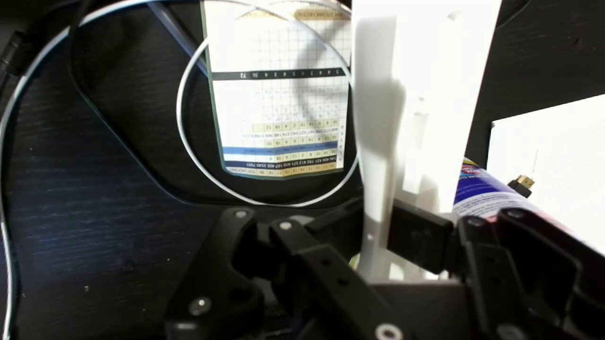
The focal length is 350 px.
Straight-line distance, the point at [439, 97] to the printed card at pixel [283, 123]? 138 mm.
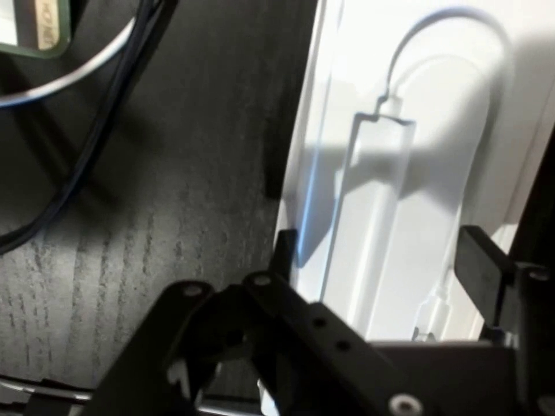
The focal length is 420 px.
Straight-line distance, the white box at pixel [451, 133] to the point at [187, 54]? 99 mm.
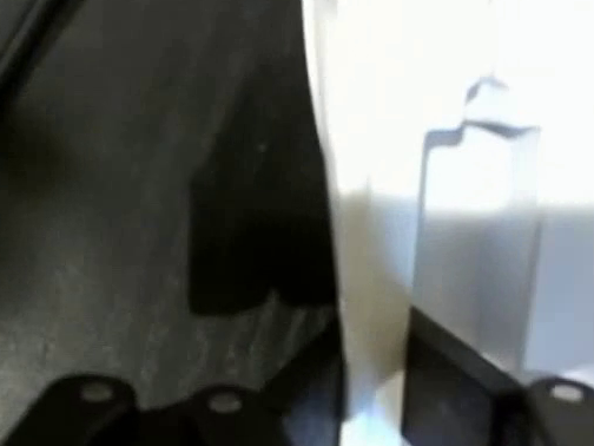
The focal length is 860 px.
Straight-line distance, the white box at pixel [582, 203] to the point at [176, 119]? 78 mm.
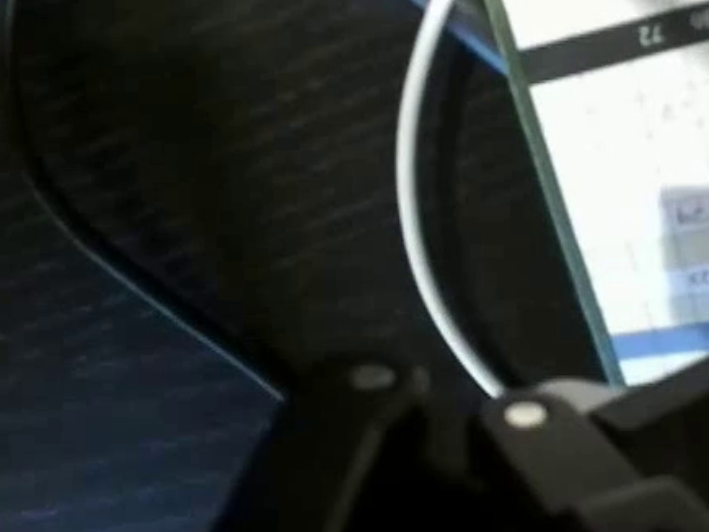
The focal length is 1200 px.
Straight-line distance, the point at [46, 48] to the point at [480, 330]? 88 mm.
